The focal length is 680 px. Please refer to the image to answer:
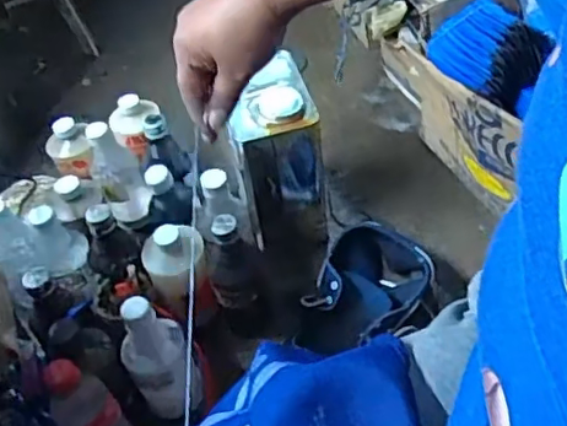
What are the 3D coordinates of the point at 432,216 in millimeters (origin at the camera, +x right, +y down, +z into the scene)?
(210, 4, 956)

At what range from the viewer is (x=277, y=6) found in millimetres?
434

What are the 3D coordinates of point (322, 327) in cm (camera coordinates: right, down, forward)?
(4.8, 13.8, 85.2)

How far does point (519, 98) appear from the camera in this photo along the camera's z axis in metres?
0.788

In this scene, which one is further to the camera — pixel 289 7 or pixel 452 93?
pixel 452 93

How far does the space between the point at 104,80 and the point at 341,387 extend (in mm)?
1048

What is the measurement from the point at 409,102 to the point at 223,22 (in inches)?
27.70

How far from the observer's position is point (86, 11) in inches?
54.98

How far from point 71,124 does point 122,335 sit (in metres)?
0.345

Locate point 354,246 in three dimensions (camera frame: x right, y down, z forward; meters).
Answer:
(0.091, 0.041, 0.880)

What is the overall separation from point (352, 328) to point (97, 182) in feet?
1.267

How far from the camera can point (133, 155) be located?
94.4 centimetres

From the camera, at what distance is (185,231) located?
0.816 m

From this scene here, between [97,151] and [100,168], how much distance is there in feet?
0.092

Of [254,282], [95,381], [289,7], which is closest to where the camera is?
[289,7]

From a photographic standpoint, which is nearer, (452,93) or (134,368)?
(134,368)

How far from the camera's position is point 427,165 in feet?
3.398

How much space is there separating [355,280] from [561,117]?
0.679m

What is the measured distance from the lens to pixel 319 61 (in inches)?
47.69

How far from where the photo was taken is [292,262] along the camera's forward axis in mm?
951

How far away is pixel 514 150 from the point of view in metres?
0.812

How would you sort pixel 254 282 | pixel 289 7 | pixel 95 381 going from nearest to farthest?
pixel 289 7 < pixel 95 381 < pixel 254 282
